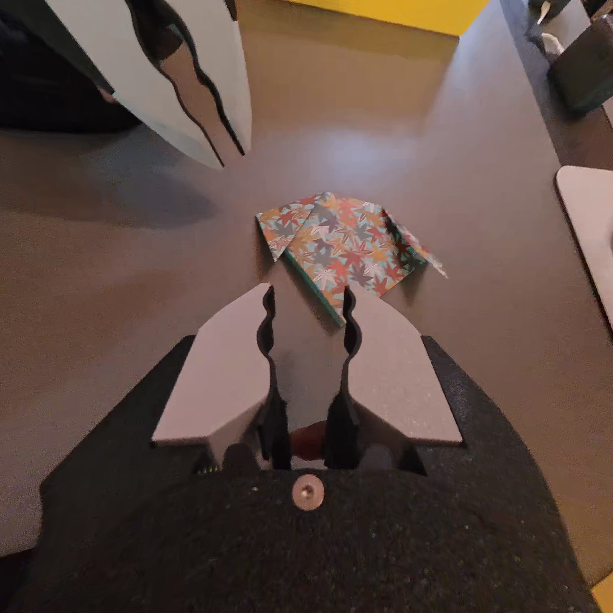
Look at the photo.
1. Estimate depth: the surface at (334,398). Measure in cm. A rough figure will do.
about 18 cm
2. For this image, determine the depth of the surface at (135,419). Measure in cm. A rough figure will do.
about 7 cm
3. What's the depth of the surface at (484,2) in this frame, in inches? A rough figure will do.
about 11 in
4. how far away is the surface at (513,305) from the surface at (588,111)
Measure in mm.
about 324 mm
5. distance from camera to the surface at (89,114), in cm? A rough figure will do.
about 18 cm
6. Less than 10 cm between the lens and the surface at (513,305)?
no
